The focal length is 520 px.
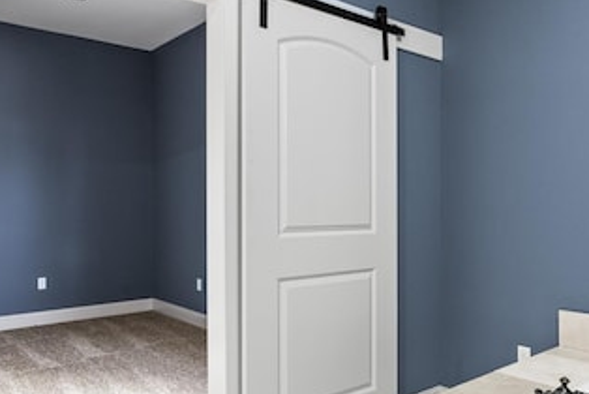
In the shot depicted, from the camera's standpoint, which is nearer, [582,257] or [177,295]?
[582,257]

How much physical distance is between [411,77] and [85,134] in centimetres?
379

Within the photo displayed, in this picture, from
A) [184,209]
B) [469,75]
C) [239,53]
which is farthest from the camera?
[184,209]

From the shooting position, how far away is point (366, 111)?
253cm

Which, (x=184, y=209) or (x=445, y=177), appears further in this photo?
(x=184, y=209)

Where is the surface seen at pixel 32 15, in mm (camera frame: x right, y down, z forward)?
(-2281, -1593, 4920)

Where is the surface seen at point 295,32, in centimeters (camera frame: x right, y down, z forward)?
(2, -71, 229)

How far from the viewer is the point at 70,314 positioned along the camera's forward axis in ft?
17.3

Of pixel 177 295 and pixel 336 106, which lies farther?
pixel 177 295

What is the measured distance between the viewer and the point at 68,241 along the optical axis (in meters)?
5.34

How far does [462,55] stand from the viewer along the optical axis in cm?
280

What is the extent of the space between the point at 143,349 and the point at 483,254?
9.36 ft

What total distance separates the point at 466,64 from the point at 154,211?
395cm

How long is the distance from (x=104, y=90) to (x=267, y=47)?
12.6 ft

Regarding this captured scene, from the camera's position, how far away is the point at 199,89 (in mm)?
5034

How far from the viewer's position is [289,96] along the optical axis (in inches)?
89.5

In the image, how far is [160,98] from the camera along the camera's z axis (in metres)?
5.69

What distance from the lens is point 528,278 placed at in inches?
95.9

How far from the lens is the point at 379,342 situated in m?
2.56

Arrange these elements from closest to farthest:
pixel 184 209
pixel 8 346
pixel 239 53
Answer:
pixel 239 53 < pixel 8 346 < pixel 184 209

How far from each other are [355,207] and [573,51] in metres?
1.22

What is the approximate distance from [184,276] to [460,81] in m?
3.44

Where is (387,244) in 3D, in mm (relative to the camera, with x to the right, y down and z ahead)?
(480, 244, 2591)
